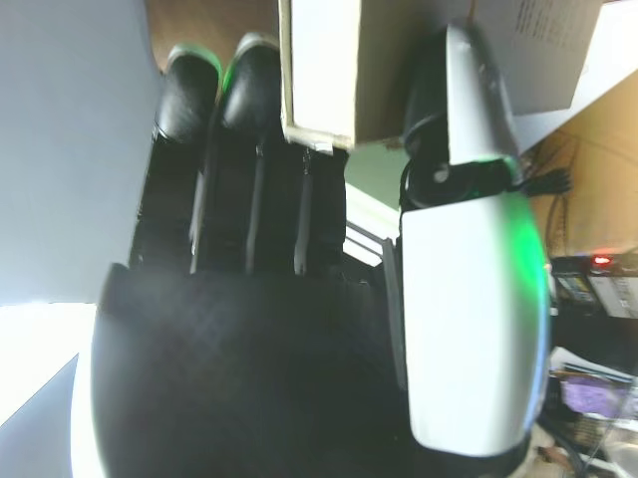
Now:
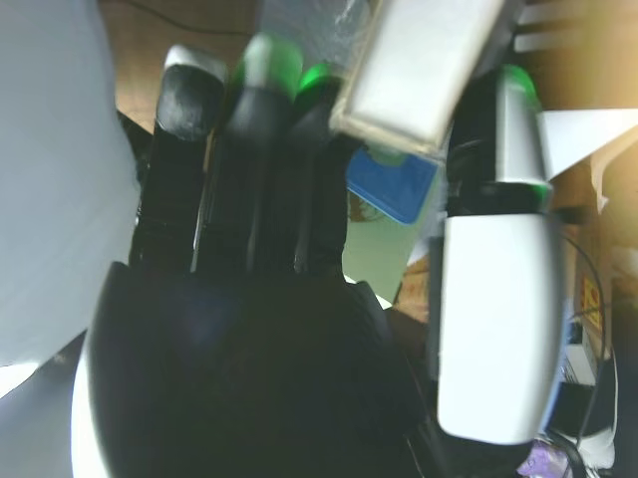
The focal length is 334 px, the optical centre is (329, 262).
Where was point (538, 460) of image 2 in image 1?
[596, 398]
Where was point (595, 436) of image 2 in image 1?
out of view
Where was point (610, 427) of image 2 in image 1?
out of view
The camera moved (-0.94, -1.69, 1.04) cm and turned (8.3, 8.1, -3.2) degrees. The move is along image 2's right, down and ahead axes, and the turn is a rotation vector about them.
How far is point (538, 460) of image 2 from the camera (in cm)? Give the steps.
Same point in image 1: (596, 398)
Lens distortion: too large to triangulate
Estimated depth ≈ 98.3 cm
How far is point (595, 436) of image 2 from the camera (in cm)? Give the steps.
Same point in image 1: out of view, so can't triangulate
Estimated depth ≈ 85.0 cm
